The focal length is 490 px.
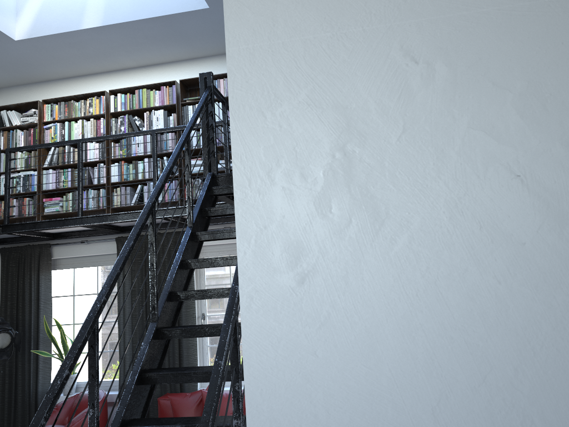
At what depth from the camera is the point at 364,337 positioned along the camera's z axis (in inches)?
33.3

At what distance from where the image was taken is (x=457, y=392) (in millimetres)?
806

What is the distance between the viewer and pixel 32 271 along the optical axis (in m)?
5.97

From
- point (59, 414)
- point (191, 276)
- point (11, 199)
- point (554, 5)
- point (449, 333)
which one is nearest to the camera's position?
point (449, 333)

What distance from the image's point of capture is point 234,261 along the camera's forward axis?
9.22ft

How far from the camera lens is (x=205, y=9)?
5.06 meters

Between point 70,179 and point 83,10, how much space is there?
1.94 m

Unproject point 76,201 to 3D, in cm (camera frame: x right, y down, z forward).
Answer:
(-246, 9, 582)

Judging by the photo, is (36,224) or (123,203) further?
(123,203)

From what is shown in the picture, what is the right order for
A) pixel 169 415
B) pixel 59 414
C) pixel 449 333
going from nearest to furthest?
pixel 449 333, pixel 59 414, pixel 169 415

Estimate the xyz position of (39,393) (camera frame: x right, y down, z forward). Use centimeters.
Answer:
(-282, 230, 565)

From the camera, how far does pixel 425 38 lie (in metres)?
0.91

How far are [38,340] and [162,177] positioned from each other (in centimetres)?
424

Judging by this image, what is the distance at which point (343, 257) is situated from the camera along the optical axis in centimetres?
87

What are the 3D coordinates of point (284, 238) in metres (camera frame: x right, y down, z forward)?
(0.00, 0.08, 0.90)

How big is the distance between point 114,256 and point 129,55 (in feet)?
8.02

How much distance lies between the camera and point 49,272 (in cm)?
595

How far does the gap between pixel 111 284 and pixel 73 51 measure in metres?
4.56

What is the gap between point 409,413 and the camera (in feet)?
2.67

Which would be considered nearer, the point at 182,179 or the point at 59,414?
the point at 59,414

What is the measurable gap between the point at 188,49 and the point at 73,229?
8.29 ft

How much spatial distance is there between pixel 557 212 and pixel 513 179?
0.09 meters

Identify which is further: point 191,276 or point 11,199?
point 11,199
